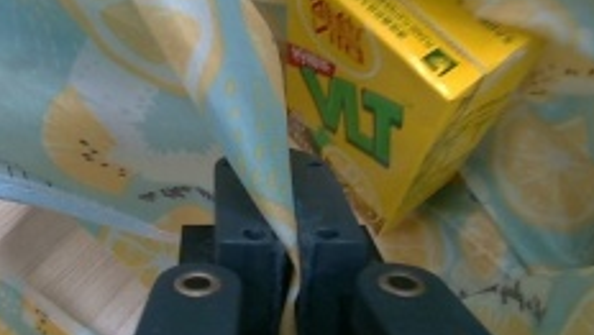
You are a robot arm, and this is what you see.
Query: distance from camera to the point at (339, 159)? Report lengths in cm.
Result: 21.8 centimeters
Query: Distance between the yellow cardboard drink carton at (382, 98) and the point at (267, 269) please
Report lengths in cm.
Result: 9.6 centimeters
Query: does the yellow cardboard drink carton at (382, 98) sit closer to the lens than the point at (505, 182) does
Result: yep
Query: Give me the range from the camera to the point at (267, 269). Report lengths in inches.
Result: 3.2 inches
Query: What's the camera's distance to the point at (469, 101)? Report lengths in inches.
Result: 6.0 inches
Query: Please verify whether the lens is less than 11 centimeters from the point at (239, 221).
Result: yep
